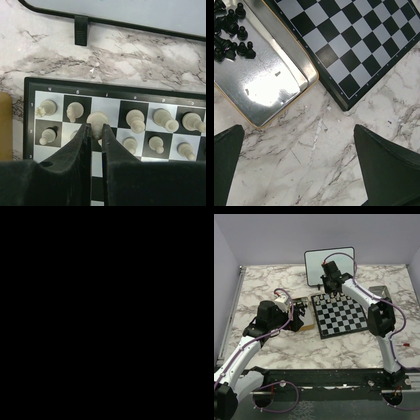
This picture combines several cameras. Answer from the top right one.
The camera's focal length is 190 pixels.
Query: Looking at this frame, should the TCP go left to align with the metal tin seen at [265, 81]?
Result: yep
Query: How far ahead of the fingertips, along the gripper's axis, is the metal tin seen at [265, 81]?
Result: 5.1 inches ahead.
